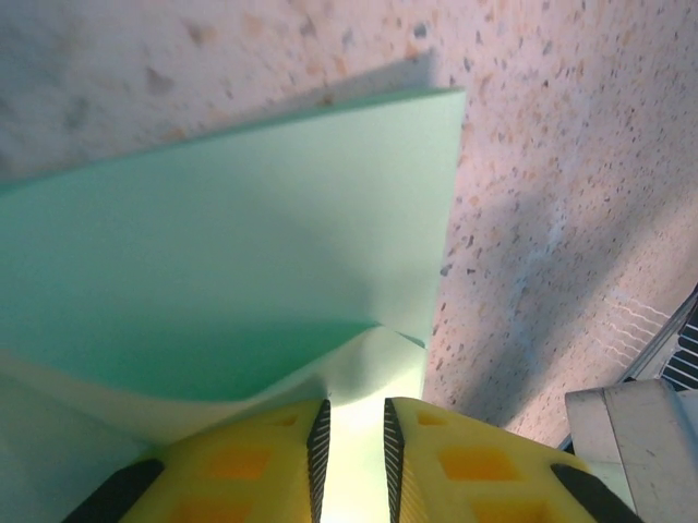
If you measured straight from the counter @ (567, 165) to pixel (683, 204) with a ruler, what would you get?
18.9 cm
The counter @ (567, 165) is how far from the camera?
12.5 cm
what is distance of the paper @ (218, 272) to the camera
6.0 cm
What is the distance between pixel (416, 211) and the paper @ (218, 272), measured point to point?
4.1 cm
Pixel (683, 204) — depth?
25.4 cm
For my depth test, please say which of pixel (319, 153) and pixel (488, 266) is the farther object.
pixel (488, 266)
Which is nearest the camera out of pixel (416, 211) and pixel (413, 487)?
pixel (413, 487)
